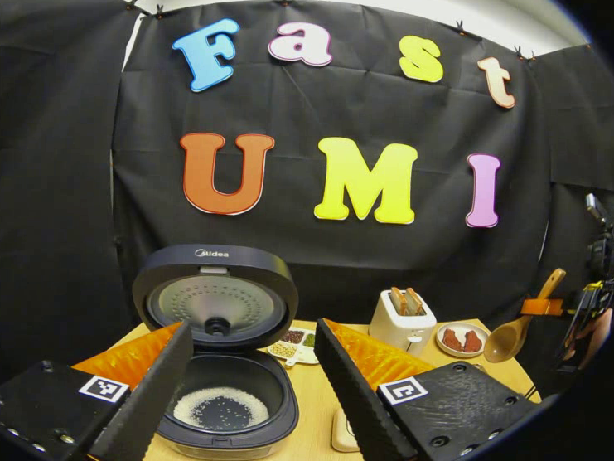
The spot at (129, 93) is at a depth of 67 cm.
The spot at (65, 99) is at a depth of 45 cm.
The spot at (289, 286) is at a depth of 30 cm.
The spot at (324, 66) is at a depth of 72 cm.
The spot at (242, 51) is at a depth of 71 cm.
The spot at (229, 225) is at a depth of 83 cm.
